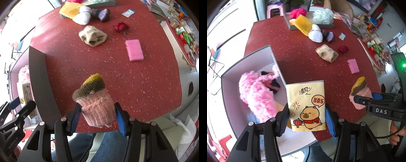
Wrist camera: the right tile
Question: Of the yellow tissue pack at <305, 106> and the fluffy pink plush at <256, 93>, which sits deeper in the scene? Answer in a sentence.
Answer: Of the yellow tissue pack at <305, 106> and the fluffy pink plush at <256, 93>, the camera is farther from the fluffy pink plush.

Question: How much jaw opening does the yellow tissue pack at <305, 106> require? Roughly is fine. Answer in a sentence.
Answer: The estimated width of the yellow tissue pack at <305, 106> is 5 cm.

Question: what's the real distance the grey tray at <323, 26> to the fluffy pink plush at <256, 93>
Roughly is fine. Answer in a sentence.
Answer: The estimated distance from the fluffy pink plush at <256, 93> to the grey tray at <323, 26> is 45 cm.

